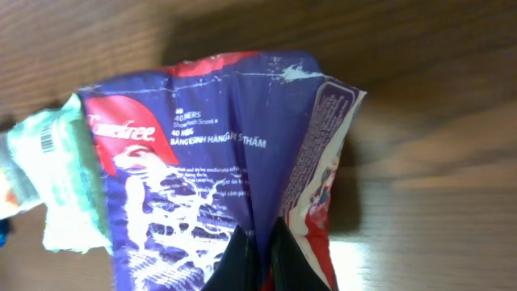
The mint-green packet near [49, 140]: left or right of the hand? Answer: Left.
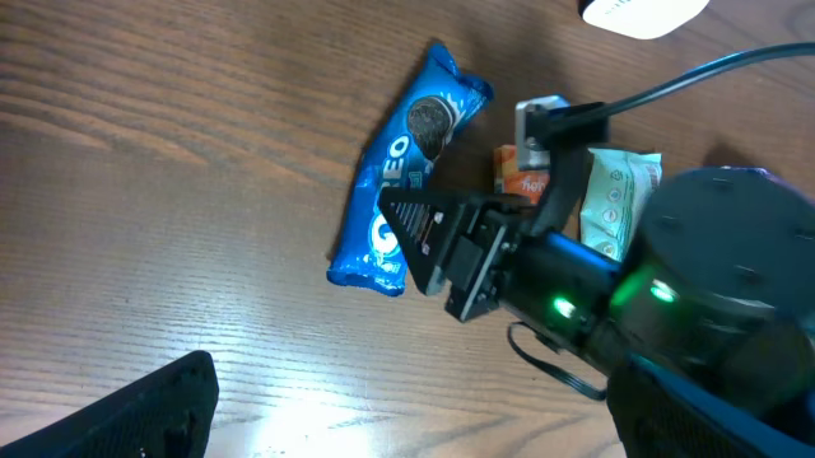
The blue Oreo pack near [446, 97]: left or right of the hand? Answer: Right.
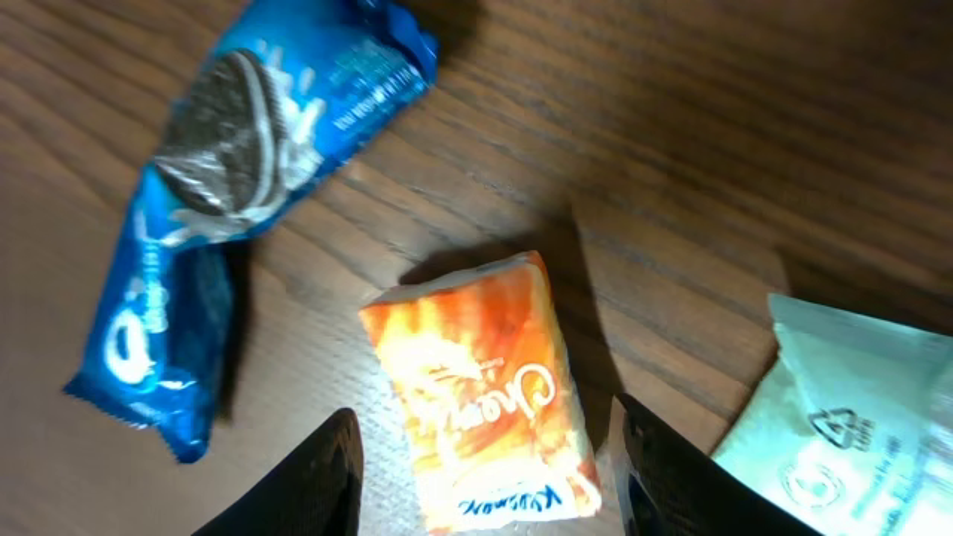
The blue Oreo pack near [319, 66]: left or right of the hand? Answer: Left.
